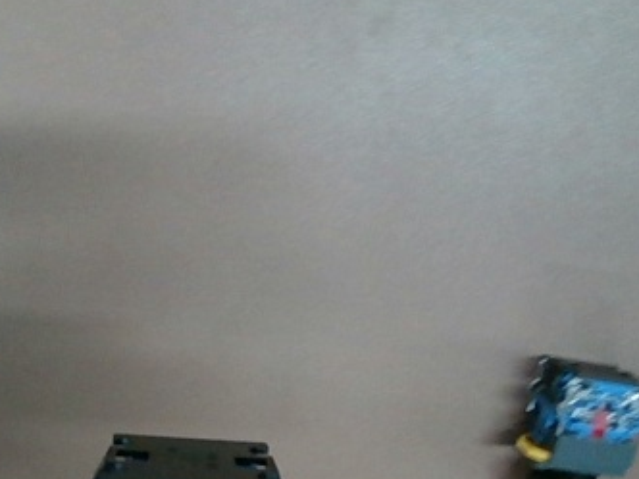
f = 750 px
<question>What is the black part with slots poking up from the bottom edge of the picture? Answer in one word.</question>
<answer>Gripper</answer>
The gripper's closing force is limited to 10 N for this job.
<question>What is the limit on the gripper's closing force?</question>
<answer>The closing force is limited to 10 N.</answer>
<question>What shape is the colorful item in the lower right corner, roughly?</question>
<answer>It is roughly box-shaped.</answer>
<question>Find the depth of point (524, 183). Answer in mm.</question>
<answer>300</answer>
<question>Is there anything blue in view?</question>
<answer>Yes, at the lower right.</answer>
